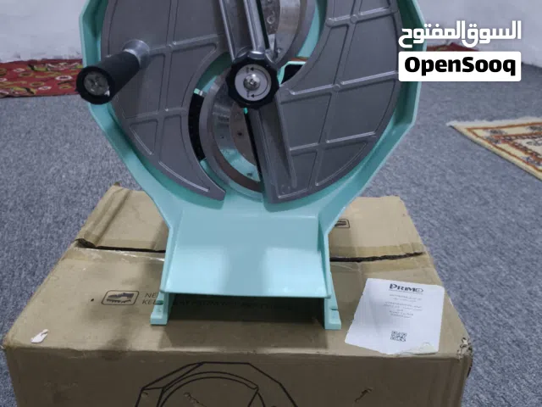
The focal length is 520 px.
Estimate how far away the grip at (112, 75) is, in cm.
40.8
